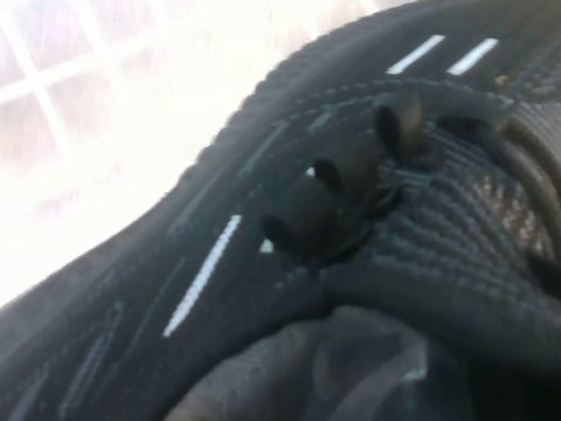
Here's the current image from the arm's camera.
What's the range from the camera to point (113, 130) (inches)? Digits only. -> 14.9
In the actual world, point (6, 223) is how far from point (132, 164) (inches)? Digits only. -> 2.8
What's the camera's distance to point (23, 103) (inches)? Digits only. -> 14.6
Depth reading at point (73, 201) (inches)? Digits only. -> 14.4
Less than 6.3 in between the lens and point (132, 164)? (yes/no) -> No
